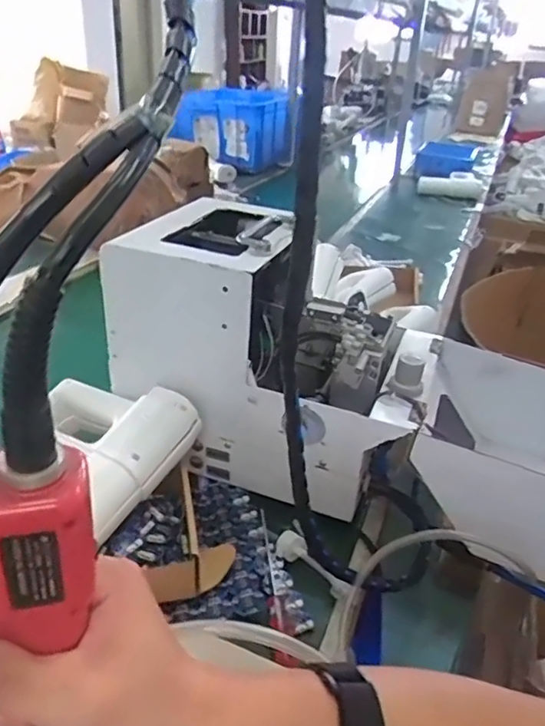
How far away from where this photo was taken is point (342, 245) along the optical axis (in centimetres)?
152.9

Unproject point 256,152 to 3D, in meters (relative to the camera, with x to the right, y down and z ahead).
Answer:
(-0.055, -0.739, 2.027)

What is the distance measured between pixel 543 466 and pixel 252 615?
0.45m

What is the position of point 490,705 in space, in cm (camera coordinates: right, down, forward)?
(11.7, 18.3, 30.9)

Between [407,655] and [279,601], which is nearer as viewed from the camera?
[279,601]

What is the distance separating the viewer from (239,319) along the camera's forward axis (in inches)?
22.21

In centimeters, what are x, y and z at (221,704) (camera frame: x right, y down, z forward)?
(-2.3, 15.6, 26.4)

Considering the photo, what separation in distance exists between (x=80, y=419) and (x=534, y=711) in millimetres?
509

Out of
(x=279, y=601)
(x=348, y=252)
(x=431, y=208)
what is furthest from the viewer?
(x=431, y=208)

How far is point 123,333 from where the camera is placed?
2.045ft

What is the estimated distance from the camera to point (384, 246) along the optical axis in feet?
5.28

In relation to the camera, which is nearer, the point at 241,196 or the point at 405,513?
the point at 405,513

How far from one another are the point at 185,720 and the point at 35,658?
73 millimetres

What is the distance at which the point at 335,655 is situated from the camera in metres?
0.50

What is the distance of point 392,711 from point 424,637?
1.24 m

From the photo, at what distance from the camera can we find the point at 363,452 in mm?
589

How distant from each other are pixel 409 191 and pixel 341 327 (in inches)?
68.02

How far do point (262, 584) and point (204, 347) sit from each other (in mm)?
240

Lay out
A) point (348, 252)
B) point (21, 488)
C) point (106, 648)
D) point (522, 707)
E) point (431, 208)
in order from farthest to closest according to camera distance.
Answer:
point (431, 208) → point (348, 252) → point (522, 707) → point (106, 648) → point (21, 488)

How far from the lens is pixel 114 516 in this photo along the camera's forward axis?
0.54 metres

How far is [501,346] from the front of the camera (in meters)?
2.14

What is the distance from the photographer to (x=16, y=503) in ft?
0.61

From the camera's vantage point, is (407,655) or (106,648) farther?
(407,655)
